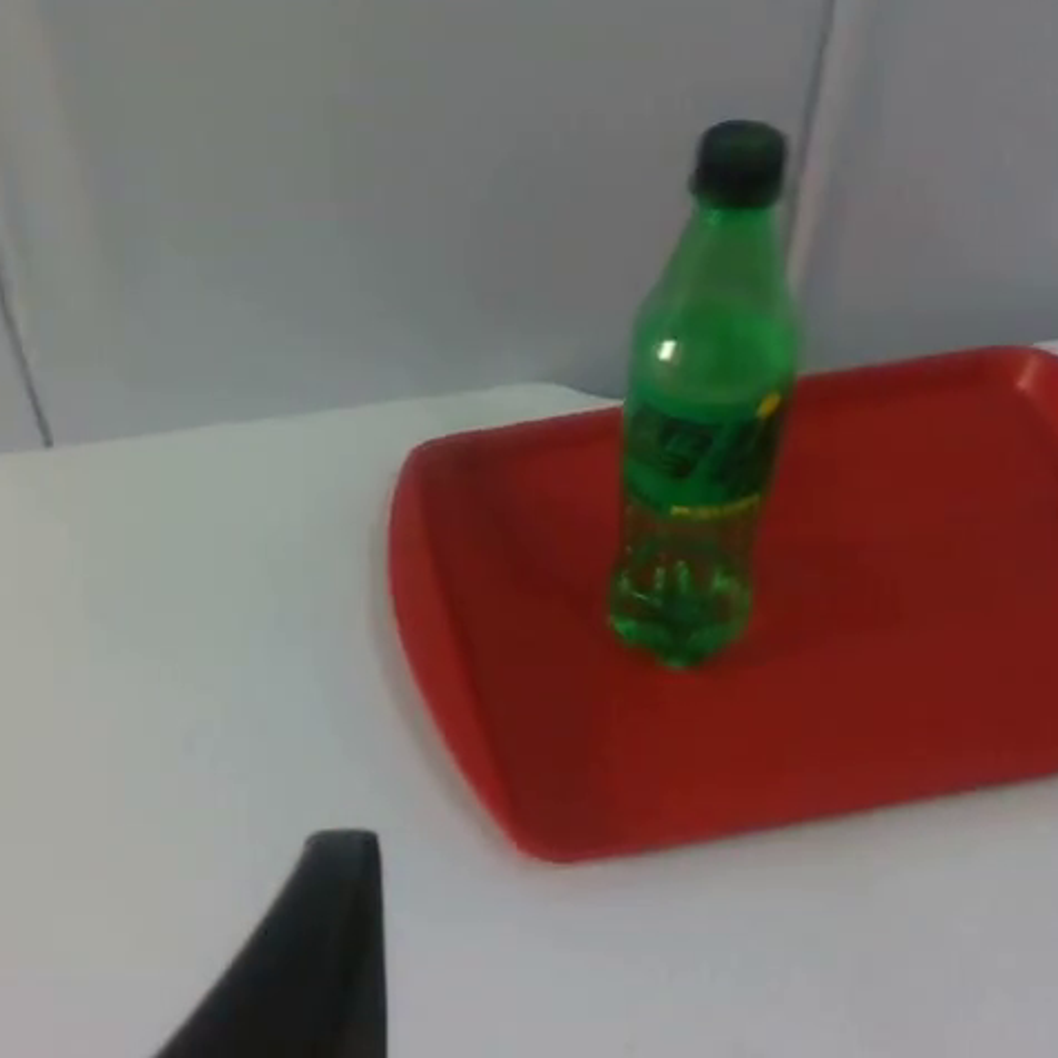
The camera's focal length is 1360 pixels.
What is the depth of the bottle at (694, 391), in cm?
48.2
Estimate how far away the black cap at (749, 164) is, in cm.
42.2
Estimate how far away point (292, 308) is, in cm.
68.7
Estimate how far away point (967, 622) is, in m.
0.62
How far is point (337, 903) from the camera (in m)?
0.10
